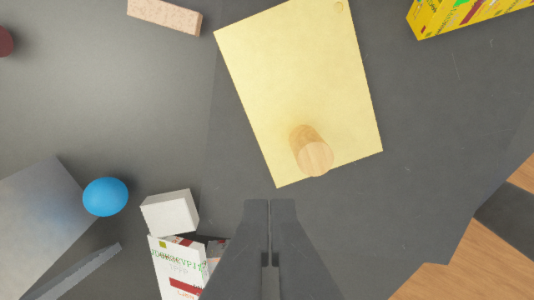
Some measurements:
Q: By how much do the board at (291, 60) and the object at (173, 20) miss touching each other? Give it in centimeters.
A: 1.4 centimetres
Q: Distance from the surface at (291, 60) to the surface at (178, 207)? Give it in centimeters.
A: 19.9 centimetres
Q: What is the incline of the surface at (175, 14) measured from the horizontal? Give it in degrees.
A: 0 degrees
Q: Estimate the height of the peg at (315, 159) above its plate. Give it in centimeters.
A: 6.2 centimetres
